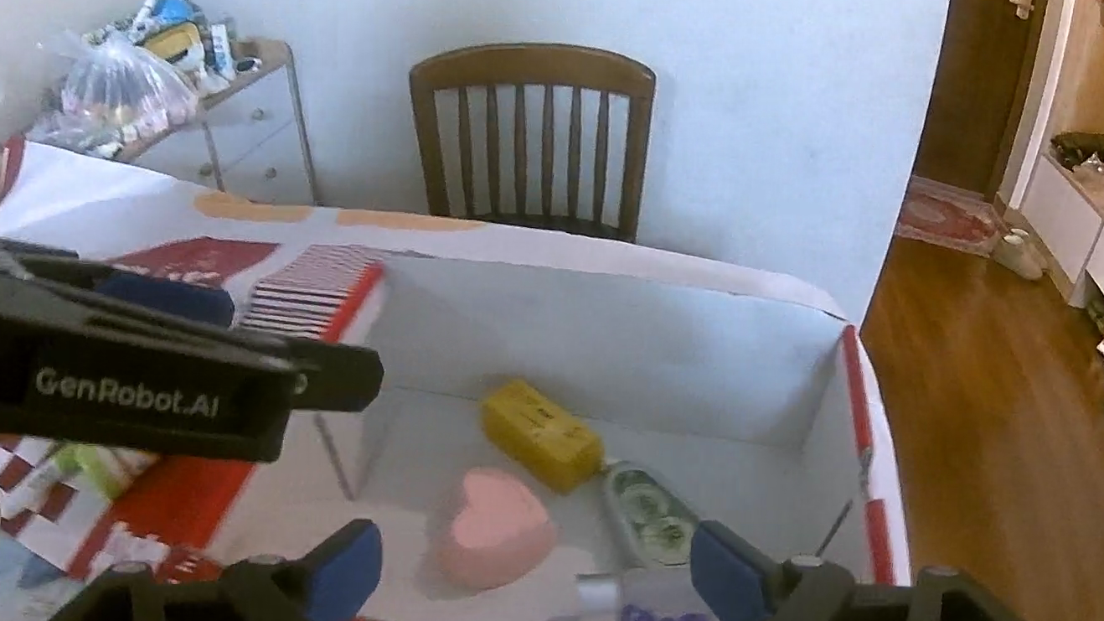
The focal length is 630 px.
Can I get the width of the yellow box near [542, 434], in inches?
Probably around 1.7 in.
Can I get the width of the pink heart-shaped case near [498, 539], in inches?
Probably around 2.2 in.
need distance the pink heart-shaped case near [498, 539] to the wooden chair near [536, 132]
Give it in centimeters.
approx 103.1 cm
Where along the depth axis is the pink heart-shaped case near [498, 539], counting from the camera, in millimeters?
323 mm, roughly.
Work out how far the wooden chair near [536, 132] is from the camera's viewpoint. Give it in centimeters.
I'd estimate 117.3 cm.
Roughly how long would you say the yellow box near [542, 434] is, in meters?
I'd put the yellow box near [542, 434] at 0.081 m.
